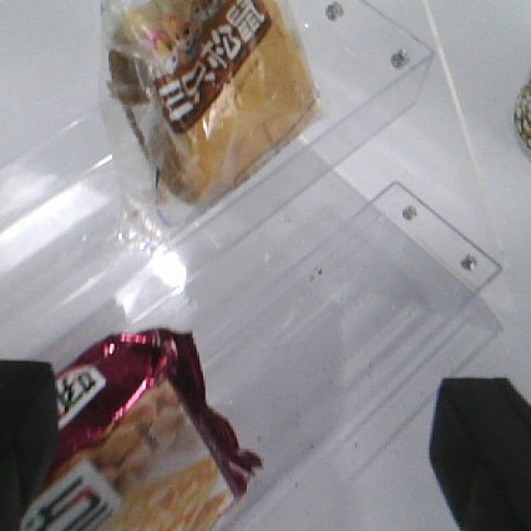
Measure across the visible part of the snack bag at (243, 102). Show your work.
True span ≈ 8.3 cm
Edge pixels: (121, 107), (316, 100)
Span in pixels = √((316 − 121)² + (107 − 100)²) = 195 px
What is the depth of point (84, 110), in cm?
43.3
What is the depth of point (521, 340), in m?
0.351
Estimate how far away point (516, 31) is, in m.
0.470
